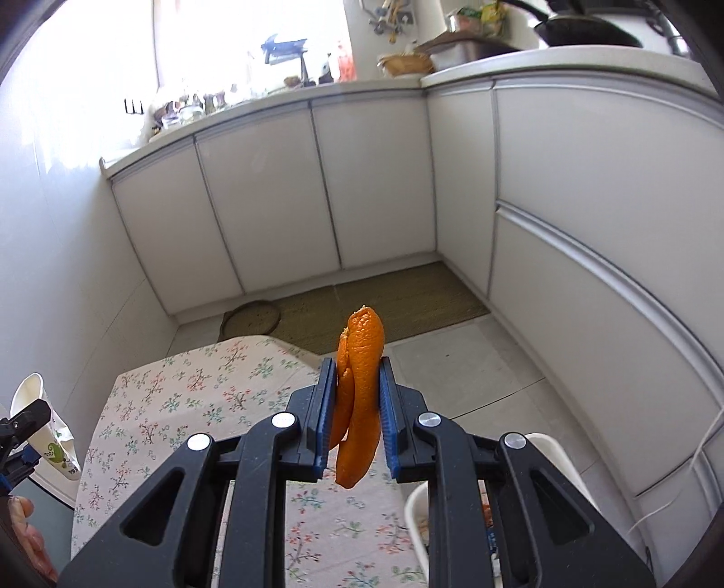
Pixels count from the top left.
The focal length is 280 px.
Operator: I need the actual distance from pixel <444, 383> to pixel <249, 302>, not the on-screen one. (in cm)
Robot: 83.2
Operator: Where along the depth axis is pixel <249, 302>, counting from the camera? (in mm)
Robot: 1120
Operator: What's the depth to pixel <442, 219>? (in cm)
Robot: 98.9
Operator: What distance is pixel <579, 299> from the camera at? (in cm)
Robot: 42.5
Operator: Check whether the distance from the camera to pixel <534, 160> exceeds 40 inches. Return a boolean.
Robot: false
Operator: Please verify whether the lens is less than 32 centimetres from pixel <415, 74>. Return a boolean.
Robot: false
